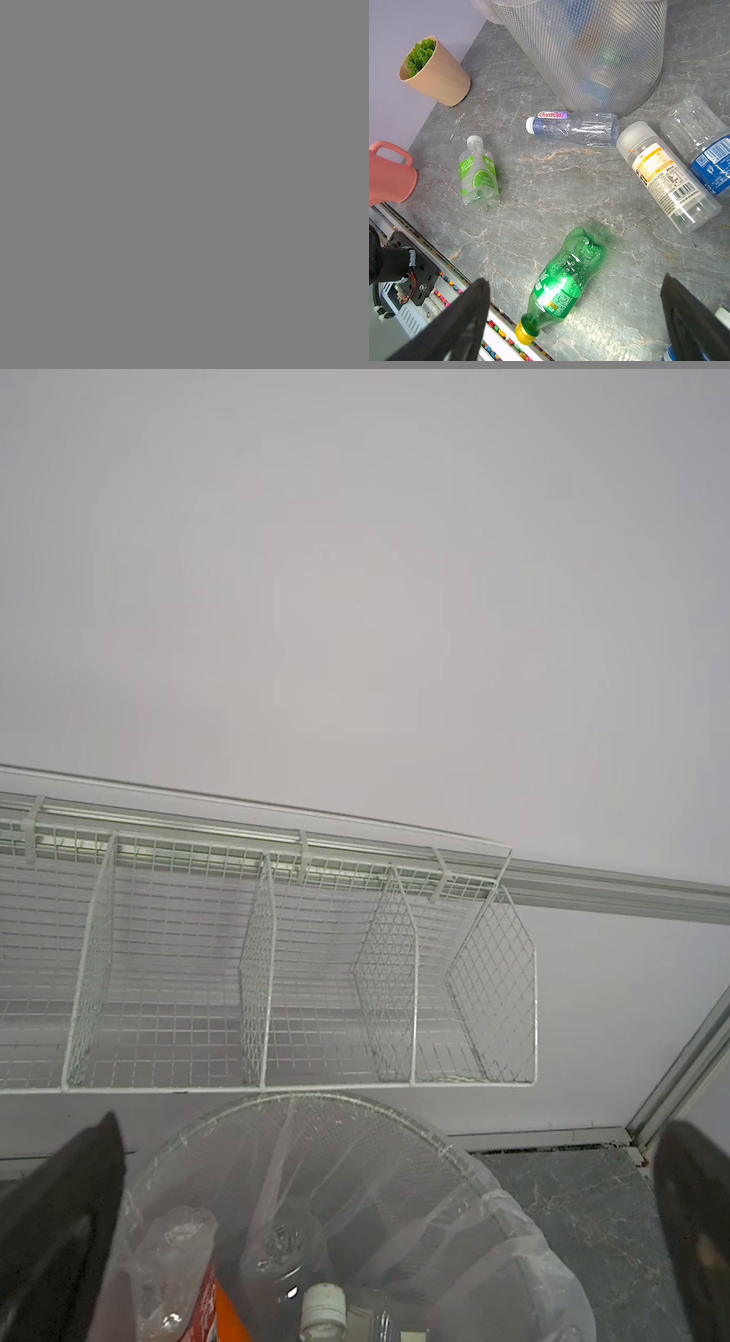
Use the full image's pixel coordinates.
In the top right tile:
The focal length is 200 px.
- distance from fingertips to the green bottle at 565,279: 18.7 centimetres
